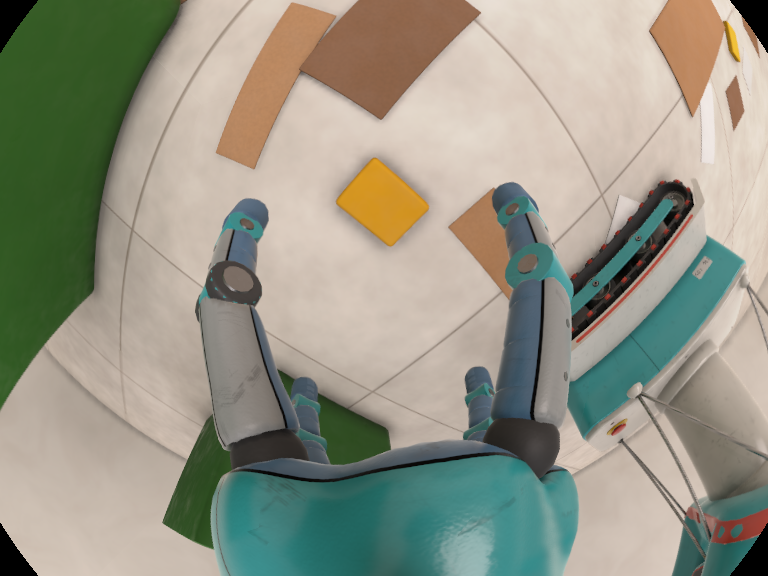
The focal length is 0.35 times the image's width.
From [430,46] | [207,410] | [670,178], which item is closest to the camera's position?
[430,46]

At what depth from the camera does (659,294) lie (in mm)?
295

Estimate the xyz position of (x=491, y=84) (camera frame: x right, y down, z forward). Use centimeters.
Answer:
(14.2, -26.9, 26.8)

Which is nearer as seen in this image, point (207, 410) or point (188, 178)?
point (188, 178)

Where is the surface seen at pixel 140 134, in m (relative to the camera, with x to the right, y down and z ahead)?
(-0.396, -0.250, 0.262)

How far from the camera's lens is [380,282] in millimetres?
421

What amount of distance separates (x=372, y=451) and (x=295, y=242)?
48.2 centimetres

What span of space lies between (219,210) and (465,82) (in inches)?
15.41

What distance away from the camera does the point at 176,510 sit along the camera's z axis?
1.020ft

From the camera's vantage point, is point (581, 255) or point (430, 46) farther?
point (581, 255)

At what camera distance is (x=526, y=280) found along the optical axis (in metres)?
0.059

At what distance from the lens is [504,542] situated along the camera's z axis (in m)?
0.019

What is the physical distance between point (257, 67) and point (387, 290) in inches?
15.15

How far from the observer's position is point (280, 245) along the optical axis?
1.255ft

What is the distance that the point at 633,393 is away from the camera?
9.86 inches

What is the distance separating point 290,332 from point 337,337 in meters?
0.087

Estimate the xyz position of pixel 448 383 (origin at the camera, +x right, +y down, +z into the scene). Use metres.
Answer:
(0.141, 0.209, 0.558)

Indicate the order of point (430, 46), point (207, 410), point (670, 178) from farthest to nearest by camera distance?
point (207, 410)
point (670, 178)
point (430, 46)

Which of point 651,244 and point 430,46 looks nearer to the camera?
point 430,46

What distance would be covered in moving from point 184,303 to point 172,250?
114mm

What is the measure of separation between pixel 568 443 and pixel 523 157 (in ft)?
3.993

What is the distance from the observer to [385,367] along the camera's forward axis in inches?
20.55

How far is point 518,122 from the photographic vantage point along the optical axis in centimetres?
29.3
